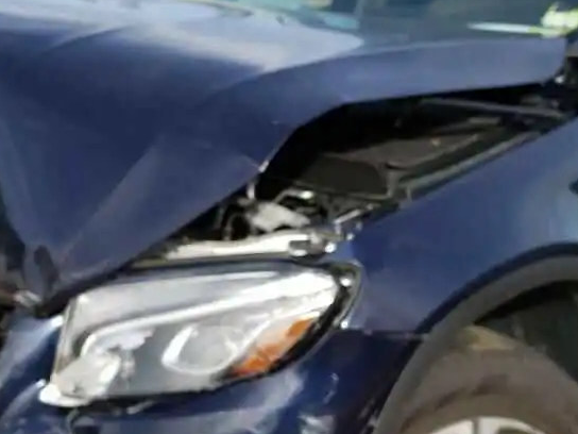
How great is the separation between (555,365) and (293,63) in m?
0.81

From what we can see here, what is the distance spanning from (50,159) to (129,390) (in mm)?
440

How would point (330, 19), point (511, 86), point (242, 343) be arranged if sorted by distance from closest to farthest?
point (242, 343) → point (511, 86) → point (330, 19)

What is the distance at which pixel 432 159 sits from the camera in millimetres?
2164

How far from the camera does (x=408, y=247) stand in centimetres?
188

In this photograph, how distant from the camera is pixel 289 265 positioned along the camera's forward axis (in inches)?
70.3

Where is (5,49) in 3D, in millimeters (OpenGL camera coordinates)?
(-534, 314, -2100)

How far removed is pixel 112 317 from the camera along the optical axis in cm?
179

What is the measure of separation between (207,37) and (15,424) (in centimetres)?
90

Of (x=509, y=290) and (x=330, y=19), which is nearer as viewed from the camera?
(x=509, y=290)

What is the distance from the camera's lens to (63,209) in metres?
1.85

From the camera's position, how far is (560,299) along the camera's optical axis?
2.35m

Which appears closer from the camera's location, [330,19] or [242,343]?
[242,343]

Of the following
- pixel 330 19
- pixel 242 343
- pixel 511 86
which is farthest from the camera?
pixel 330 19

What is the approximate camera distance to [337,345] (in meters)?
1.75

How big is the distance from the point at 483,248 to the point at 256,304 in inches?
18.5

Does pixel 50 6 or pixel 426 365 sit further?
pixel 50 6

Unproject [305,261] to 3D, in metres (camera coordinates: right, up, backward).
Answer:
(0.03, -0.07, -1.79)

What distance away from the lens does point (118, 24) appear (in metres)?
2.30

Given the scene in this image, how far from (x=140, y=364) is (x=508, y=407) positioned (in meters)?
0.72

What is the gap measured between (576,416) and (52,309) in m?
1.07

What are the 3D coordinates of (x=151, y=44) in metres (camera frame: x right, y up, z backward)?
(-0.27, 0.33, -2.15)

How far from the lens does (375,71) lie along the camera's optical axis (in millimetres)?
2049
